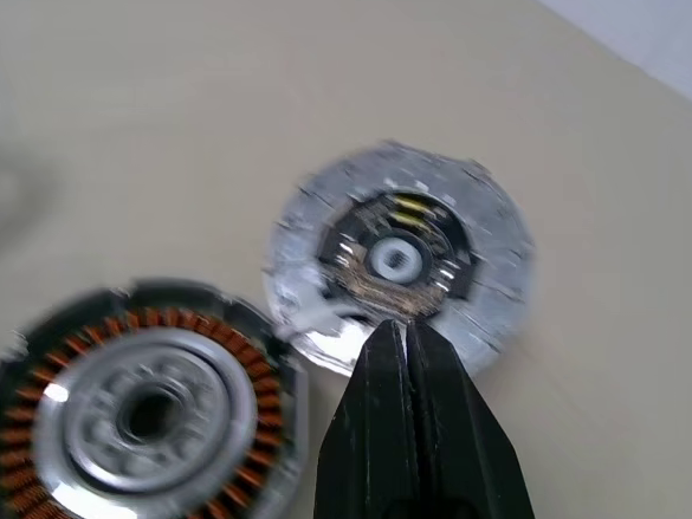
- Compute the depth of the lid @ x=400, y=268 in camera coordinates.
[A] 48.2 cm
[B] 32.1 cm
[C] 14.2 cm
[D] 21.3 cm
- [C]
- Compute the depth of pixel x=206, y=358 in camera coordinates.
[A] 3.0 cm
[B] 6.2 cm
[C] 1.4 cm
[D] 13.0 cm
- [D]
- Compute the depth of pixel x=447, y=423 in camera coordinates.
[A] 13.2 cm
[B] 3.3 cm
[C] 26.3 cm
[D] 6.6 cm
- [D]
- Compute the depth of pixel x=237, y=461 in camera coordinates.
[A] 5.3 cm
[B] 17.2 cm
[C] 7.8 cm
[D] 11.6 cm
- [D]
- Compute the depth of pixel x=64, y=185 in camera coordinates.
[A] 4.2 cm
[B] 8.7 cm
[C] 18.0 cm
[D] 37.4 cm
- [C]
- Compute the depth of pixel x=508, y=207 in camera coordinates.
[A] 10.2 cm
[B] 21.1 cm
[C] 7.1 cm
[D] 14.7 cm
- [D]
